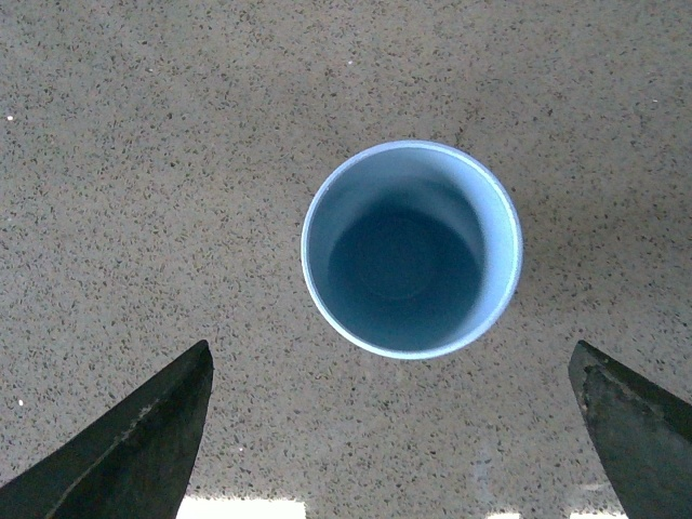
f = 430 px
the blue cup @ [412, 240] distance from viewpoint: 25 centimetres
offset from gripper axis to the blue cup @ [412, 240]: Right by 3 centimetres, down by 4 centimetres
